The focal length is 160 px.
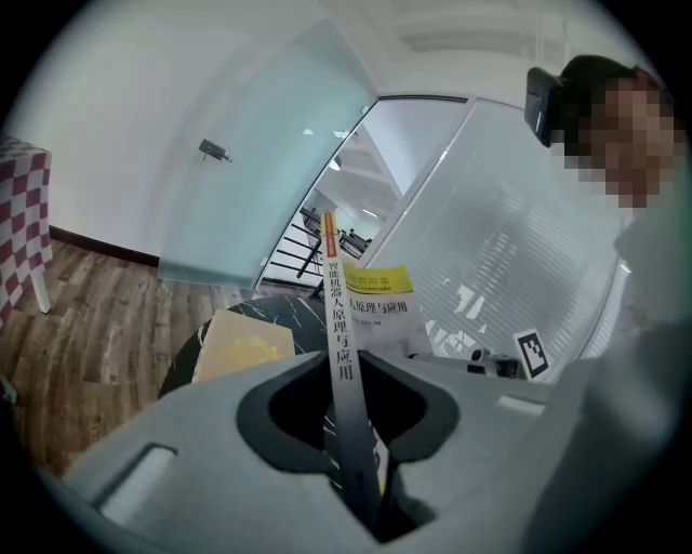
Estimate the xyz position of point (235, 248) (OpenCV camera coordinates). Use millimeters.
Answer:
(-947, -221, 1230)

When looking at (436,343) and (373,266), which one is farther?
(373,266)

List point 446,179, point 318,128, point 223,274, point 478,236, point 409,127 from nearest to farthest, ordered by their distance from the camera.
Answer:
point 478,236 → point 446,179 → point 318,128 → point 223,274 → point 409,127

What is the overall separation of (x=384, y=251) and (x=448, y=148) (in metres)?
0.74

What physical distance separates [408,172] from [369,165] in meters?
1.43

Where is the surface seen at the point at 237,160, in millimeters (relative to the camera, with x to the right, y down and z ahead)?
(-742, -778, 857)

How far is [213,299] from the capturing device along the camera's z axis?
3.736ft

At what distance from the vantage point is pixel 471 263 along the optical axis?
62.1 cm

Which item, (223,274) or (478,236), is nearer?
(478,236)

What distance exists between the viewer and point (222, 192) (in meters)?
0.92

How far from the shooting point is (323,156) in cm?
124.8

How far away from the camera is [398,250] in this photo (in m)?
0.82

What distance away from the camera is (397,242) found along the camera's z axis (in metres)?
0.83

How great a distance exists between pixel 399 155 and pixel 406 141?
0.22 m

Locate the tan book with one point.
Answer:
(243, 348)

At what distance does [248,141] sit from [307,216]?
108.5 centimetres

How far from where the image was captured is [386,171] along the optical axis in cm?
219.6

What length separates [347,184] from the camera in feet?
11.29
